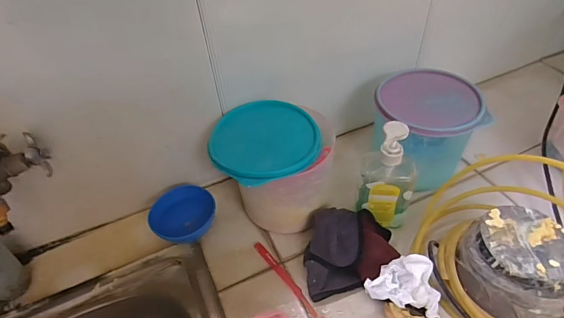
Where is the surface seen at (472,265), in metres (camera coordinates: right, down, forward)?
(0.244, 0.136, 0.465)

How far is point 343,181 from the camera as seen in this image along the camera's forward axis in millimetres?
666

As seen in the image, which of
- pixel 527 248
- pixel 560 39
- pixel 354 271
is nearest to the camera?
pixel 527 248

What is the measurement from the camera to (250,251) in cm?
58.6

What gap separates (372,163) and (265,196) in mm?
162

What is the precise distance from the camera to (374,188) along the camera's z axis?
522 millimetres

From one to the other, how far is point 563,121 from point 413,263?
37.7 cm

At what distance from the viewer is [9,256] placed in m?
0.523

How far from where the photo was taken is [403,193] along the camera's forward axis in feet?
1.730

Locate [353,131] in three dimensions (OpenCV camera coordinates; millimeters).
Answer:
(147, -57, 744)

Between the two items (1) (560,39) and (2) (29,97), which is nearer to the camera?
(2) (29,97)

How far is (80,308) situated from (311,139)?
437mm

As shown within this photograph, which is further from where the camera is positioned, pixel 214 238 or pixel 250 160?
pixel 214 238

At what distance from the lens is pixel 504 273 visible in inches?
16.82

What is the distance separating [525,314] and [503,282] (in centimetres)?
4.6

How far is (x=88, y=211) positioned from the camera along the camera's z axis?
62.4cm

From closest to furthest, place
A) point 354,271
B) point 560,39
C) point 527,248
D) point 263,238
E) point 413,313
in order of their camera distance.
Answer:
point 527,248 < point 413,313 < point 354,271 < point 263,238 < point 560,39

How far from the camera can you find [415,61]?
2.274ft

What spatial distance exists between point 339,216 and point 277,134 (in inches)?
6.14

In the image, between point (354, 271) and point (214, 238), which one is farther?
point (214, 238)

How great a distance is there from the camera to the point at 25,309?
54.3 cm

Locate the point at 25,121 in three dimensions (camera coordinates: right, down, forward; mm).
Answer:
(-341, -50, 476)

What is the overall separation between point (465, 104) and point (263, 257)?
39.5 centimetres
